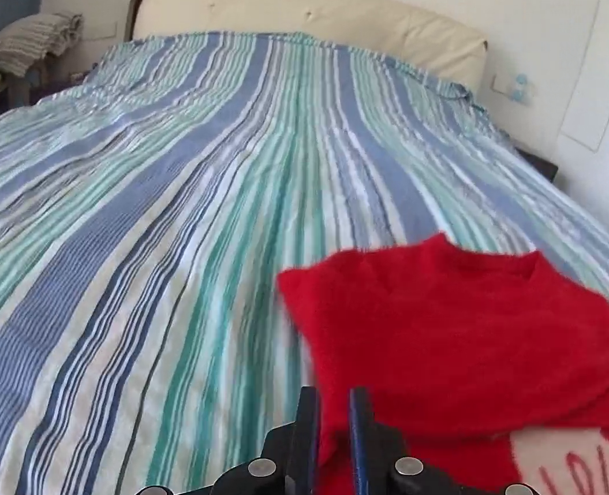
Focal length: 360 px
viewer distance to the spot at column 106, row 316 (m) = 0.223
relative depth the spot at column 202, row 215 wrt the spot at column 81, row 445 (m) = 0.216
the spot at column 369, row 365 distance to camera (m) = 0.211
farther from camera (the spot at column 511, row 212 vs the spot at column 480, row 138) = spot at column 480, row 138
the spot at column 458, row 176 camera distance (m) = 0.644
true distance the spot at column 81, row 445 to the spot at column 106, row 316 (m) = 0.100
